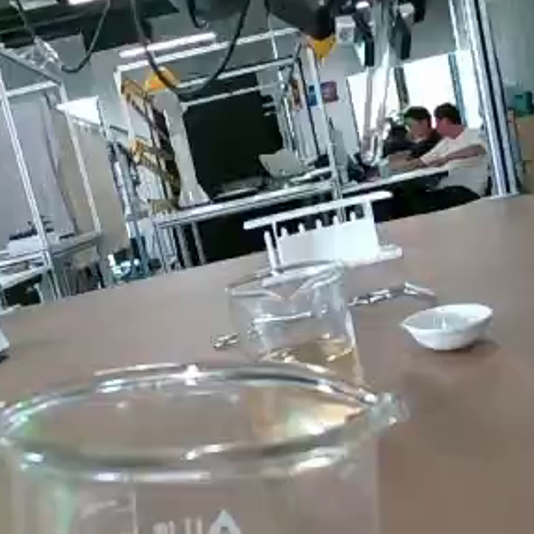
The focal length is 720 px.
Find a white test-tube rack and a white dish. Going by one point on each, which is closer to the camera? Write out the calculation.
White test-tube rack: at (330, 233), depth ≈ 108.9 cm
White dish: at (445, 328), depth ≈ 53.1 cm
Comparison: 53.1 < 108.9
Answer: white dish
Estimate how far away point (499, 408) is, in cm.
42.3
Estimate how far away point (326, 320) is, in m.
0.428
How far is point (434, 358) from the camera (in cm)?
54.3
